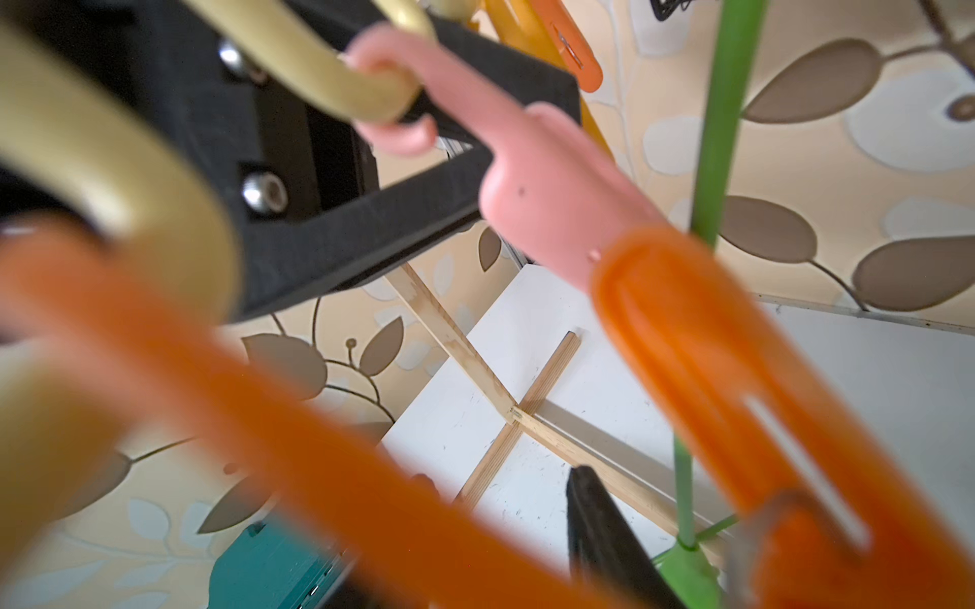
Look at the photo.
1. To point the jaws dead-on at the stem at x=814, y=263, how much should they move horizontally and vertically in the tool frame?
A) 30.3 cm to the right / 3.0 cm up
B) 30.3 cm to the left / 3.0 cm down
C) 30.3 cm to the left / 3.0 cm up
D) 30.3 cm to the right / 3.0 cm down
D) 30.3 cm to the right / 3.0 cm down
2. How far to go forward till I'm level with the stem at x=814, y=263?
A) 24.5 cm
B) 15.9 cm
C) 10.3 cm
A) 24.5 cm
